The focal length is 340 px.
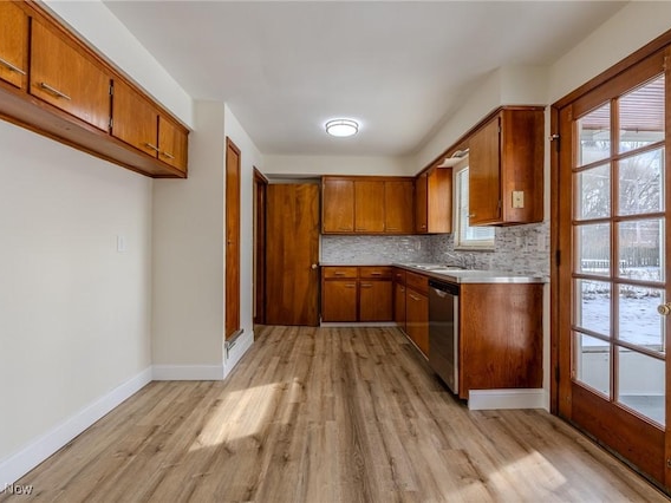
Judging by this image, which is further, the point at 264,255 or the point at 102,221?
the point at 264,255

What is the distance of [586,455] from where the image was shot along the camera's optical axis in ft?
6.08

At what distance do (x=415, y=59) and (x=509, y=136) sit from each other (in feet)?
2.84

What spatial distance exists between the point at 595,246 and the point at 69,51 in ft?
9.84

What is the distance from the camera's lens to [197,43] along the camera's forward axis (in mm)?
2186

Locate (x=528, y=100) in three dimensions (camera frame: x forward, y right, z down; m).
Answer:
(2.42, 1.39, -1.08)

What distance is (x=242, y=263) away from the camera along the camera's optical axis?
3.82 meters

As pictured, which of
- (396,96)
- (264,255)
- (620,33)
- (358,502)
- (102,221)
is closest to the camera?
(358,502)

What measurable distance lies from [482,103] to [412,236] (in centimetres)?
284

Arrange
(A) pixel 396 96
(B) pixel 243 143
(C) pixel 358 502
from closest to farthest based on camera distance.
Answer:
(C) pixel 358 502 → (A) pixel 396 96 → (B) pixel 243 143

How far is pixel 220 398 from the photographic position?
264 cm

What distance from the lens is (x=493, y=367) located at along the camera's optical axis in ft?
7.93

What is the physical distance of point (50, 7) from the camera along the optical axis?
1.52 meters

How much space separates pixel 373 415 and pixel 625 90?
7.96ft

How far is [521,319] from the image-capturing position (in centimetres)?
243

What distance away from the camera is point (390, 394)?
267 centimetres

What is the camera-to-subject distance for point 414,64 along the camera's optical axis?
93.2 inches

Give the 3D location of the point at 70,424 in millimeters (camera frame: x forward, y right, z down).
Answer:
(2058, -1551, 1015)

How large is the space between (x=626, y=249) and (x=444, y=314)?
1225 mm

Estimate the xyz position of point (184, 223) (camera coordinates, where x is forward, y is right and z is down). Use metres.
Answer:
(3.02, -1.30, -0.24)

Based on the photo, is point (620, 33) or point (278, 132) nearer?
point (620, 33)

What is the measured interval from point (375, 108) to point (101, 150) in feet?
7.20

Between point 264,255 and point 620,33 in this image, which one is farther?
point 264,255
